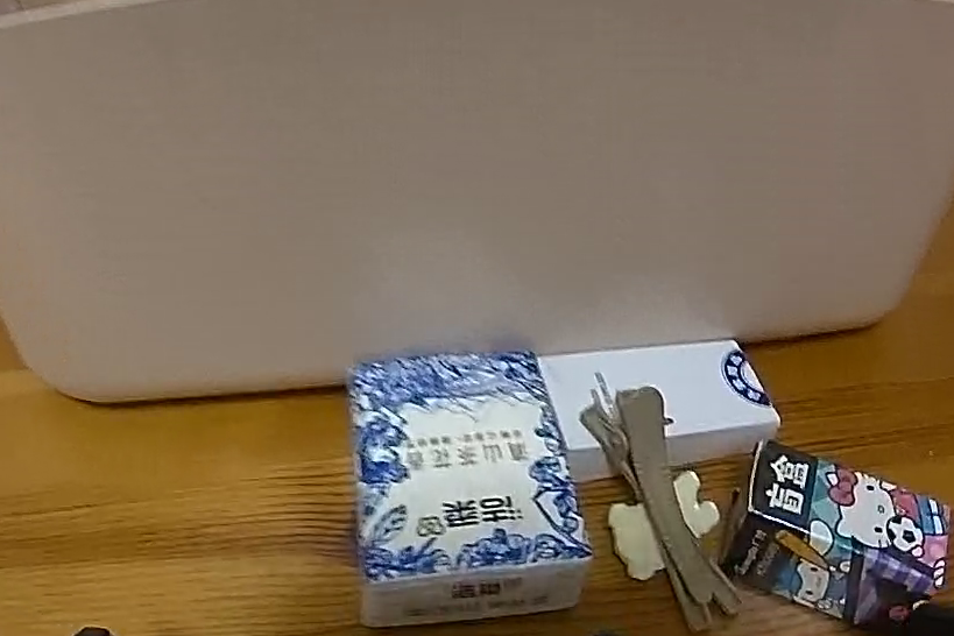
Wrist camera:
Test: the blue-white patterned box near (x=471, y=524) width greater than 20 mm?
yes
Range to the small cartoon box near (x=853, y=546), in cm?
about 16.6 cm
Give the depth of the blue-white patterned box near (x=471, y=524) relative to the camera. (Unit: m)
about 0.179 m
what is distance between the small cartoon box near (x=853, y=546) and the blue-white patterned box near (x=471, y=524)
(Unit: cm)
about 8.5 cm
